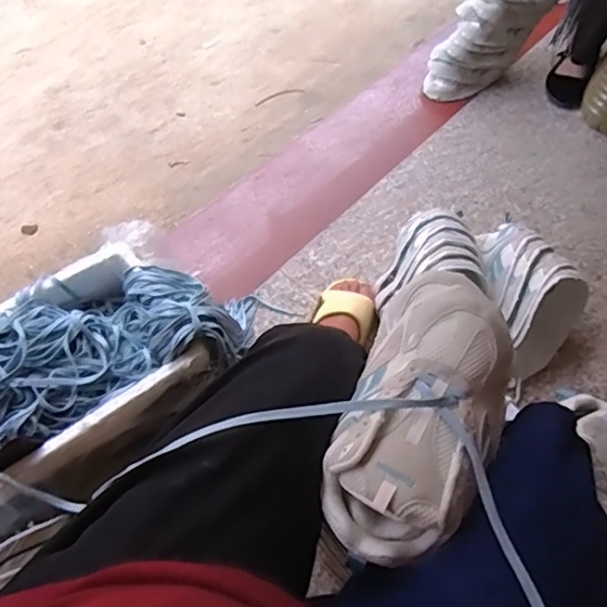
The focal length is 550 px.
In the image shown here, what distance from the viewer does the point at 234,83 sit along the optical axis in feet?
4.51

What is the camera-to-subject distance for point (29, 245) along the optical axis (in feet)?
3.65

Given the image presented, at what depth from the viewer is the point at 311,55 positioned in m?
1.42

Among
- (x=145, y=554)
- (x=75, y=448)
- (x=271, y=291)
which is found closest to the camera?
(x=145, y=554)

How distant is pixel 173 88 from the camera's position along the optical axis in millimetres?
1392

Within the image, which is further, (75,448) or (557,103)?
(557,103)

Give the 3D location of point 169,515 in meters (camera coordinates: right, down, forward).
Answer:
(-0.098, 0.153, 0.409)

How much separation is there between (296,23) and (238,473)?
1433 mm

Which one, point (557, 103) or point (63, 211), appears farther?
point (557, 103)

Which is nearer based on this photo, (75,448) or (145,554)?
(145,554)

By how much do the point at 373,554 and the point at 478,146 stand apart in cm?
101.4

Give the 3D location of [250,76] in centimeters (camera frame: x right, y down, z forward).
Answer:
(-13.8, -58.4, 138.8)

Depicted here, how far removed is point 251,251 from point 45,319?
42.2 centimetres

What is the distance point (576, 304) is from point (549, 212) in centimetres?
26.5

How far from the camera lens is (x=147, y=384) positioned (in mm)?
772

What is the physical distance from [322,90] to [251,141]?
23.8 cm

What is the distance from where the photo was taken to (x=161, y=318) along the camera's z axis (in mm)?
797

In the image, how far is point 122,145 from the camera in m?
1.27

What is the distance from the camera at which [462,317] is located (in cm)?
46.6

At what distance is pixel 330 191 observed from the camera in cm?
114.0

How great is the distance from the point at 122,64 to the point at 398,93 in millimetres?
757

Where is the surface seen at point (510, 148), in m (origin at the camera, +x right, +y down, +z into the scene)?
(0.460, -0.344, 1.225)

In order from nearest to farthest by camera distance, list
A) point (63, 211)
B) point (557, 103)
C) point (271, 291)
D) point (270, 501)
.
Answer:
1. point (270, 501)
2. point (271, 291)
3. point (63, 211)
4. point (557, 103)
